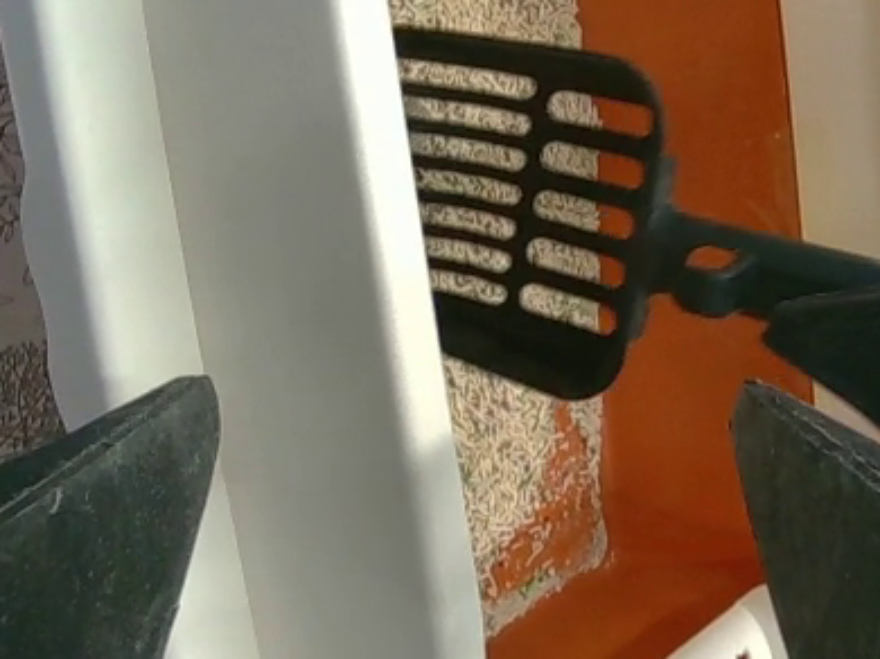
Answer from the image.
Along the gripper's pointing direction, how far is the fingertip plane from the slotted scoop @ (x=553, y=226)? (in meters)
approximately 0.094 m

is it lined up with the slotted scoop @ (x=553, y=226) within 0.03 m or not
nope

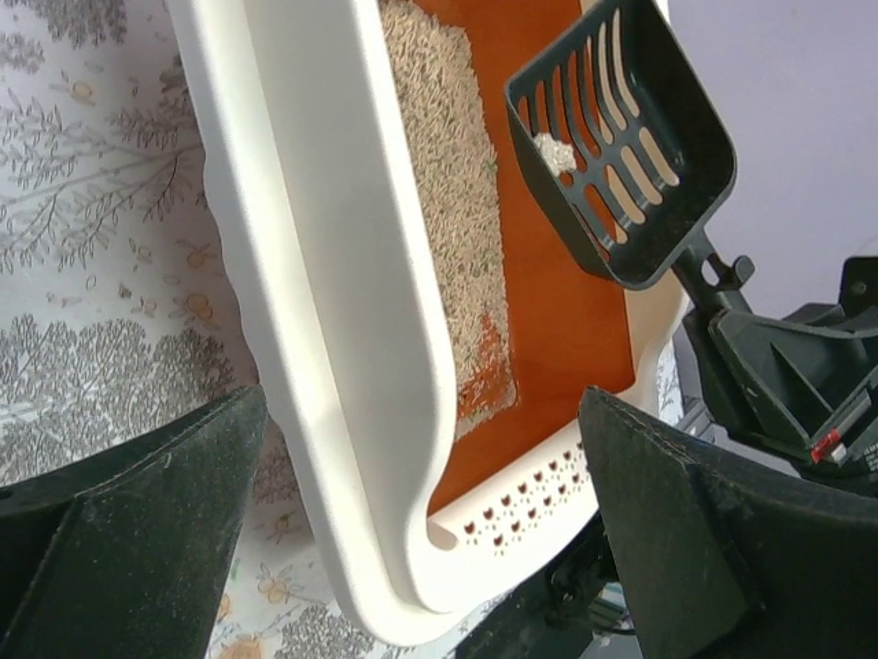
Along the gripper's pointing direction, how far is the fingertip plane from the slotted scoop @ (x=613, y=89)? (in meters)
approximately 0.167 m

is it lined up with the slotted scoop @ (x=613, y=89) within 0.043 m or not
nope

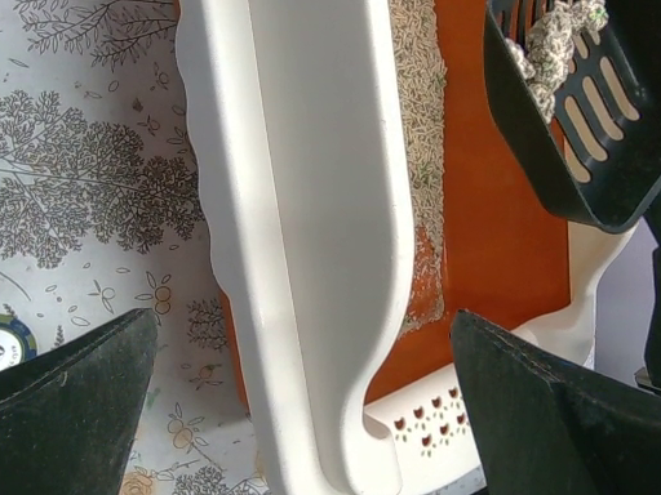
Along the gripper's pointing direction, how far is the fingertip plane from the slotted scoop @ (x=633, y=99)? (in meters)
approximately 0.126 m

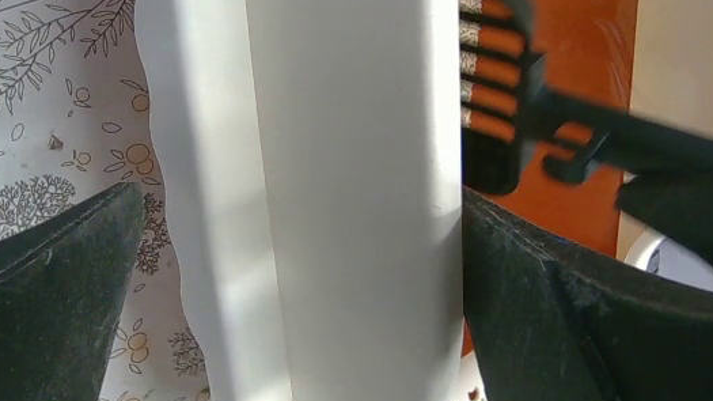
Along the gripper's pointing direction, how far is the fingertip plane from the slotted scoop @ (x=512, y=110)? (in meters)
approximately 0.060 m

